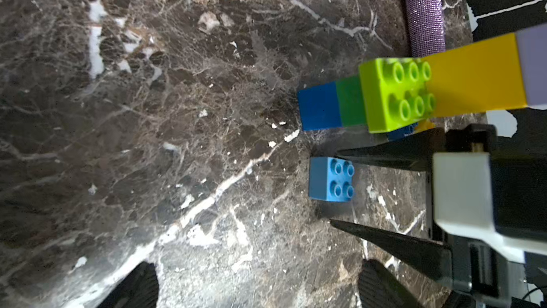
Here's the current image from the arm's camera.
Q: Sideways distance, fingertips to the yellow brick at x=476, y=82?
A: Best guess: 10.8 centimeters right.
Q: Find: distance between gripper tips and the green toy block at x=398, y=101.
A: The green toy block at x=398, y=101 is 9.5 centimeters away.
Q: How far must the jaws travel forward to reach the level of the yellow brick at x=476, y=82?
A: Approximately 6.2 centimeters.
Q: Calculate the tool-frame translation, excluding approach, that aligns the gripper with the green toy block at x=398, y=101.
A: The gripper should go 6.8 centimeters right and 3.8 centimeters up.
